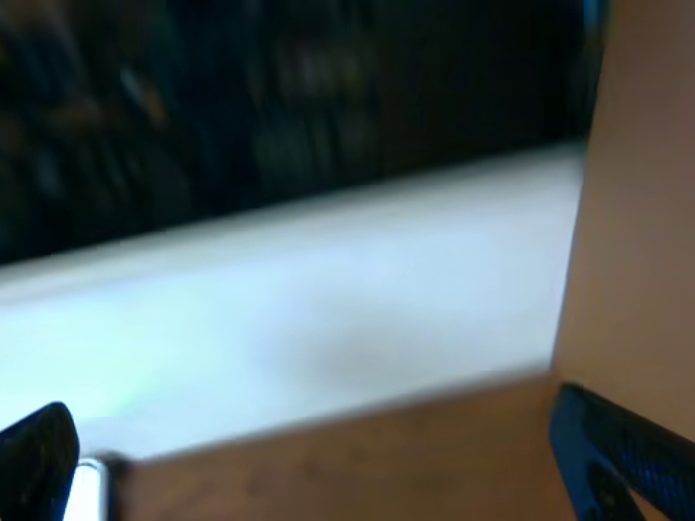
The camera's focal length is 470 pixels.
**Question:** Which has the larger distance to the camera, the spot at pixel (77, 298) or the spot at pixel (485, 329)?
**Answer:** spot at pixel (485, 329)

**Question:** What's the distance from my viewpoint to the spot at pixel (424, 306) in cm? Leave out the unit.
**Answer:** 73.4

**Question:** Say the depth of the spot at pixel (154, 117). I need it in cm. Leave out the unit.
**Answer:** 57.9

